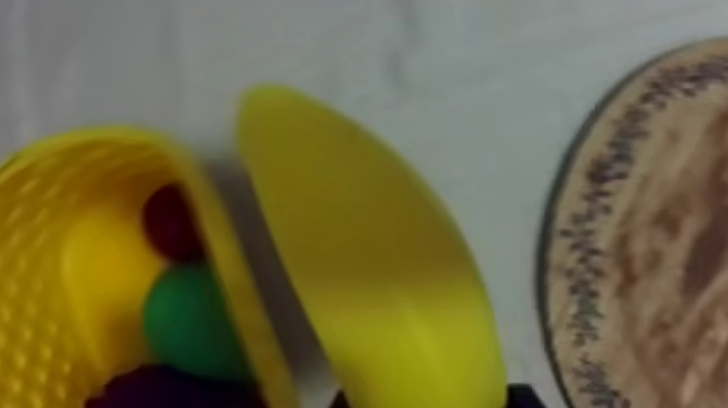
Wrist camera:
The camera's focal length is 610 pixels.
Prompt: Is the yellow fruit at <104, 269> out past 20 cm from the camera?
Response: Yes.

Prompt: how far is it the small red fruit at <171, 218> to the yellow fruit at <104, 269>
Response: ~8 cm.

Prompt: Depth to the green fruit at <190, 319>, please.
Response: ~33 cm.

